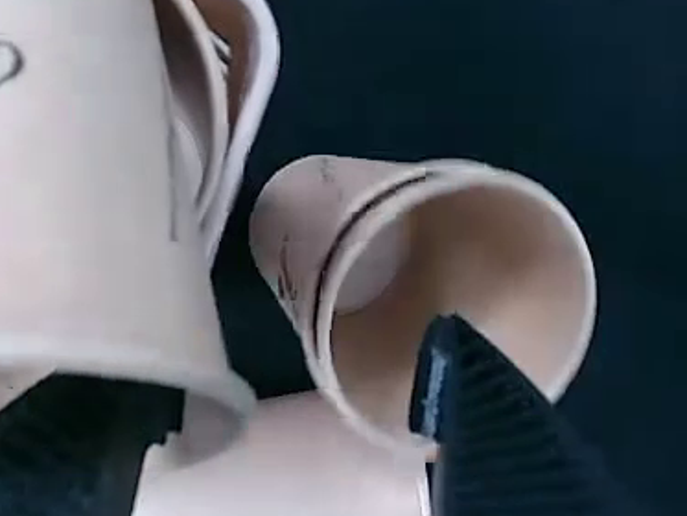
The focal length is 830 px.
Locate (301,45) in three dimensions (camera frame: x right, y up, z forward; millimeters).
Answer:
(-15, 78, 301)

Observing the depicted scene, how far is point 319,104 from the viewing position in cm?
30.3

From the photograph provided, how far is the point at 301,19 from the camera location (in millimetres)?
301

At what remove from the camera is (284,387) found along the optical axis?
0.304 meters

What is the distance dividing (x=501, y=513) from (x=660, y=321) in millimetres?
252

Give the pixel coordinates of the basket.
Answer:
(247,46)

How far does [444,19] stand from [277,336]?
13.1 centimetres

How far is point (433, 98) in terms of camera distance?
31.0 cm

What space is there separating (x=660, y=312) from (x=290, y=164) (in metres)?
0.150

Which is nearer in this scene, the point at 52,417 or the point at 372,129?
the point at 52,417

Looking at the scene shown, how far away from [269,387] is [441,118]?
11.6 centimetres

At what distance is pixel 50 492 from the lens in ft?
0.299

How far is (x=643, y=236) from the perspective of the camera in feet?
1.062

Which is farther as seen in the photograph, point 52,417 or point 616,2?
point 616,2

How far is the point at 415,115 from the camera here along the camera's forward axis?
30.9 centimetres

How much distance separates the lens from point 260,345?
303mm

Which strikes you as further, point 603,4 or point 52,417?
point 603,4

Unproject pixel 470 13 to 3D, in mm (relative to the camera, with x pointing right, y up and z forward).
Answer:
(47, 90, 311)
